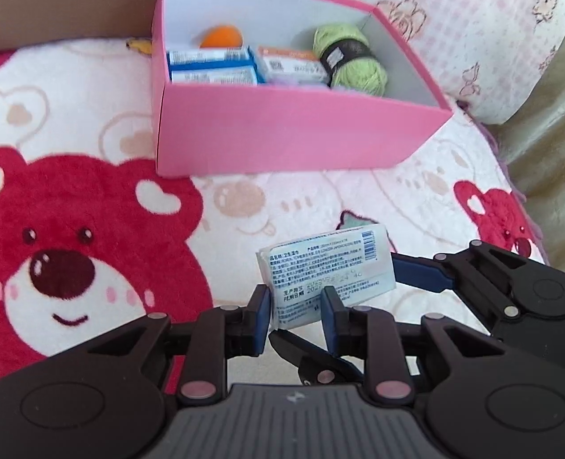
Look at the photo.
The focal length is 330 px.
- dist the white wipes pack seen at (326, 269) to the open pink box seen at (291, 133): 14.7 centimeters.
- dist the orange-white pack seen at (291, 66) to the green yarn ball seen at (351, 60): 7.1 centimeters.
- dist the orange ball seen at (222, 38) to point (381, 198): 26.2 centimeters.
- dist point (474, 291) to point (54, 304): 26.7 centimeters.
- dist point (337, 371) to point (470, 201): 38.7 centimeters.
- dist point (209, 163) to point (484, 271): 22.6 centimeters.
